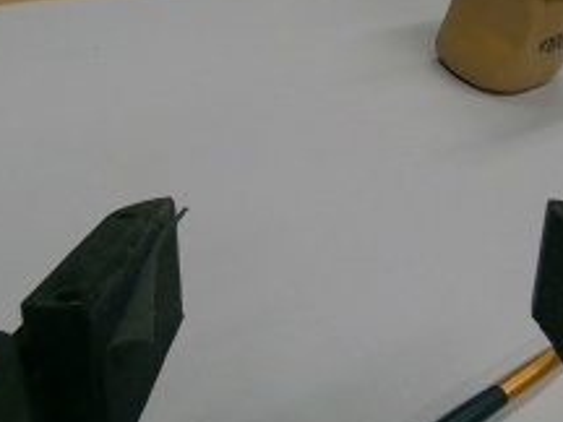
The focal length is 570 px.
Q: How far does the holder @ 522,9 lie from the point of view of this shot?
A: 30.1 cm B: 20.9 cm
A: A
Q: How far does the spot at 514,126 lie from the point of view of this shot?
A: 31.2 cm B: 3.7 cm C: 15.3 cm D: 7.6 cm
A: A
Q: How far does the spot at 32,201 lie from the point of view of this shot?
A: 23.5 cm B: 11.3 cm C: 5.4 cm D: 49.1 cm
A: A
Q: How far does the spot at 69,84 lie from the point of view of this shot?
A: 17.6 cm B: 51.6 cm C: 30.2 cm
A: C
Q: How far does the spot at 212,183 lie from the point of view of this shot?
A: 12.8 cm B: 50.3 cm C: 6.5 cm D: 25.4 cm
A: D
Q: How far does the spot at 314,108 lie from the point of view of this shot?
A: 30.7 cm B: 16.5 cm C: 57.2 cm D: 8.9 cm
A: A
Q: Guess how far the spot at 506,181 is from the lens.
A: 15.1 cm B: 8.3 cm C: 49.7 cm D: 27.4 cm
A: D
